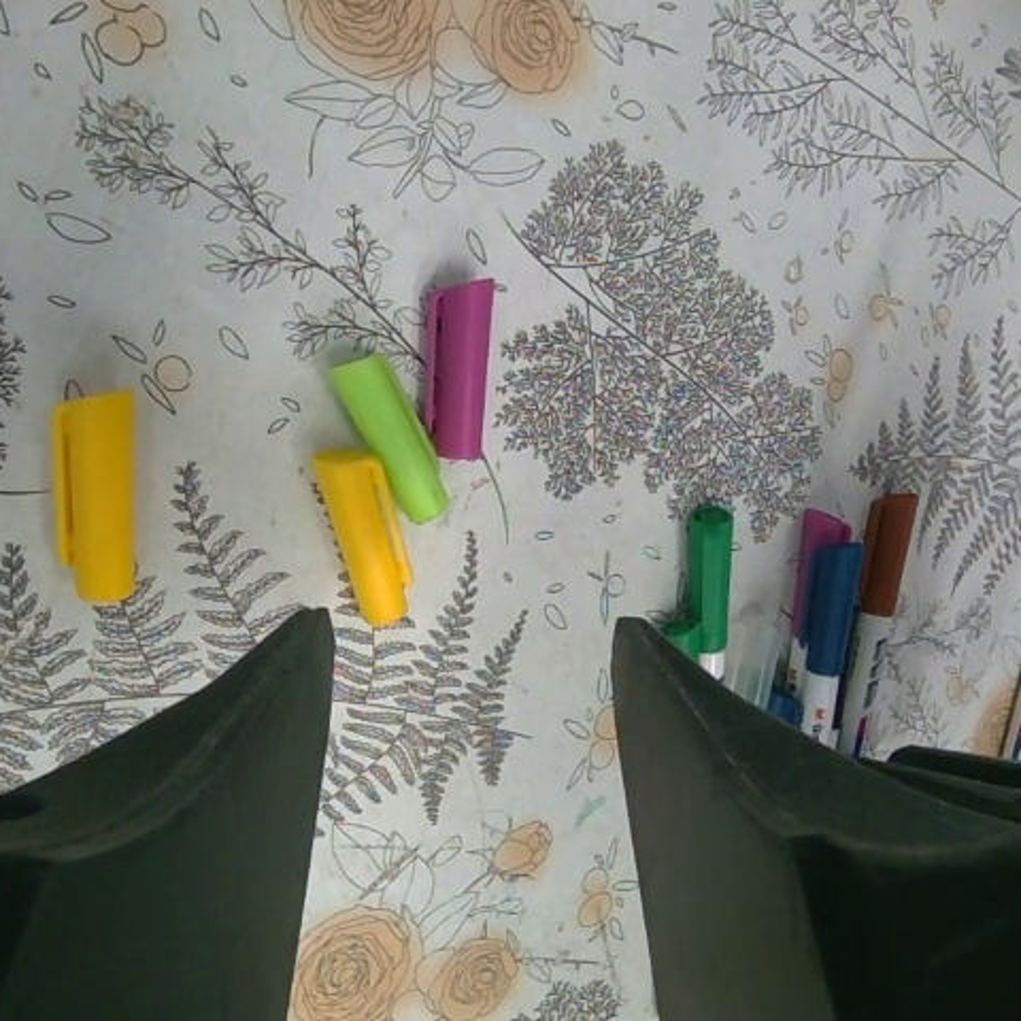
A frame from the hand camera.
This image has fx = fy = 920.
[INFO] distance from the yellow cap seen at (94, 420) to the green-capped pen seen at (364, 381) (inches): 2
